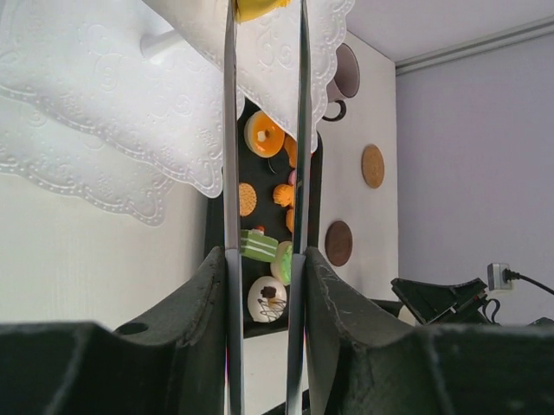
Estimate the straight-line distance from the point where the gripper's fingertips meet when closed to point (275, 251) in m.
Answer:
0.417

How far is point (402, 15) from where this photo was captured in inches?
29.26

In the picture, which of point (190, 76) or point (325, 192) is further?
point (325, 192)

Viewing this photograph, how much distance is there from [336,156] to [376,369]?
71.9 cm

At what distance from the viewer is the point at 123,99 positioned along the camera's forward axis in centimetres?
28.2

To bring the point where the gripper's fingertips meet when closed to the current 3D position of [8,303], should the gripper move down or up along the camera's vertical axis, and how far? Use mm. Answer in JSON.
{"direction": "down", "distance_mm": 69}

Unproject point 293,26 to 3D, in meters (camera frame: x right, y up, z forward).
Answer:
(0.011, 0.121, 0.248)

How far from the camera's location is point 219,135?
0.353m

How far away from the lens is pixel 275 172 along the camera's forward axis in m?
0.596

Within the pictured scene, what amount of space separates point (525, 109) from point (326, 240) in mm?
538

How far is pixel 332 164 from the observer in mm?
736

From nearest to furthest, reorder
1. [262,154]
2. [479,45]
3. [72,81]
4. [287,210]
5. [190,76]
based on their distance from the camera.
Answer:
1. [72,81]
2. [190,76]
3. [262,154]
4. [287,210]
5. [479,45]

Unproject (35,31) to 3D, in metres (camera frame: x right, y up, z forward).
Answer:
(-0.153, 0.111, 0.231)

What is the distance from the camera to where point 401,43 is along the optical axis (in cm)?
86.8

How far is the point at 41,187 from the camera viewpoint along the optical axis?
1.109 feet

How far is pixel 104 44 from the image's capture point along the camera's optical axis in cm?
26.9

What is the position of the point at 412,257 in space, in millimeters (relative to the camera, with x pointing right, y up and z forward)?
(354, -131, 975)

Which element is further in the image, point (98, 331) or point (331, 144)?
point (331, 144)

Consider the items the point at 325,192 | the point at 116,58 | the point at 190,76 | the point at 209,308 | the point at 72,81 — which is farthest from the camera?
the point at 325,192

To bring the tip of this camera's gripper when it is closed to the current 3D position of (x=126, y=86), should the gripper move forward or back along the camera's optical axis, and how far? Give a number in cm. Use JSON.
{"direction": "forward", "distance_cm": 13.5}

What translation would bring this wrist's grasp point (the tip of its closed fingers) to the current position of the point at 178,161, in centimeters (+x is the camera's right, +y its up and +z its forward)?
(-8.1, 5.8, 17.1)

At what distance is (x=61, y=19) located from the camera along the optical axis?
9.61 inches

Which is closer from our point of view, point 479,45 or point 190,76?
point 190,76

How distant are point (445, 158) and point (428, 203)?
119mm

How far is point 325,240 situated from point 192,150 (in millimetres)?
425

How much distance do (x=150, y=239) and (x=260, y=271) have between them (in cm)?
19.6

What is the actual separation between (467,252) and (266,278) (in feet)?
1.881
